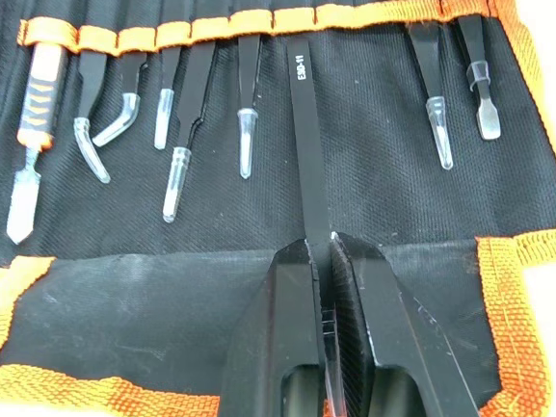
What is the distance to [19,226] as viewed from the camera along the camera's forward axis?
0.411ft

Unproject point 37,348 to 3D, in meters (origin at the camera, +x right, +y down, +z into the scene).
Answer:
(-0.070, 0.041, 0.111)

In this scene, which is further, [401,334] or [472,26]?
[472,26]

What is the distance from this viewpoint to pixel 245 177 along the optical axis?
128 mm

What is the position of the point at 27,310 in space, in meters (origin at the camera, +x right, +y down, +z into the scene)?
(-0.076, 0.031, 0.115)

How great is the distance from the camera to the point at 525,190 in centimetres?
11.8

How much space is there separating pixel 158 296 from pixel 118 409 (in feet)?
0.105

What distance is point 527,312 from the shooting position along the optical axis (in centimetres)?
10.5

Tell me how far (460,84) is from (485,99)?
0.037ft

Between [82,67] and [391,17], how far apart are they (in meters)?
0.120

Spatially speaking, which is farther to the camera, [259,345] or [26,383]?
[26,383]

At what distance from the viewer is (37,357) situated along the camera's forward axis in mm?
110

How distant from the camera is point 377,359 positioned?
0.056 m

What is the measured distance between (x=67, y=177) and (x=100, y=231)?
2.5cm

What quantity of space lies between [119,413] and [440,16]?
0.559 feet

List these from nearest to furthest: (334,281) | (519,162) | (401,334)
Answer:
(401,334), (334,281), (519,162)

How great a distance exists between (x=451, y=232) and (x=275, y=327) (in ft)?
0.256

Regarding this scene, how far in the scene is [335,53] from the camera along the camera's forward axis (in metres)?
0.142

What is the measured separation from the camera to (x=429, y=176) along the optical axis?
12.2 centimetres

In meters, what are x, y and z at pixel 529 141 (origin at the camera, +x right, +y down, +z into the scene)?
(0.083, -0.022, 0.122)

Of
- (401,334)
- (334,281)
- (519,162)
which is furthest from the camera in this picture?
(519,162)

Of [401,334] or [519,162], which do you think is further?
[519,162]

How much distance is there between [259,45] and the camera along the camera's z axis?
5.73 inches
